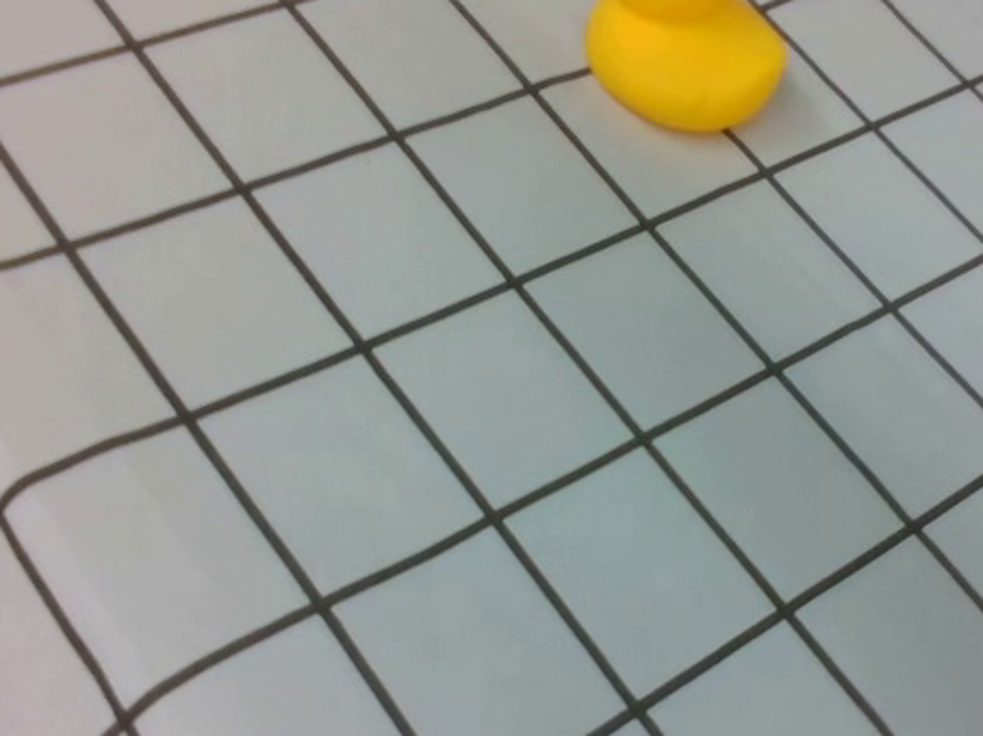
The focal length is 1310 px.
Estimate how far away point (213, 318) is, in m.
0.268
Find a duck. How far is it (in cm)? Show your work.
Location: (682, 51)
Endpoints: (586, 48), (784, 48)
Size in pixels = 784 - 586 = 198 px
True size ≈ 4.9 cm
Depth = focal length · true size / size in pixels = 1310 · 4.9 / 198 = 32.4 cm
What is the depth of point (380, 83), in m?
0.312
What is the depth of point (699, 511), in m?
0.273
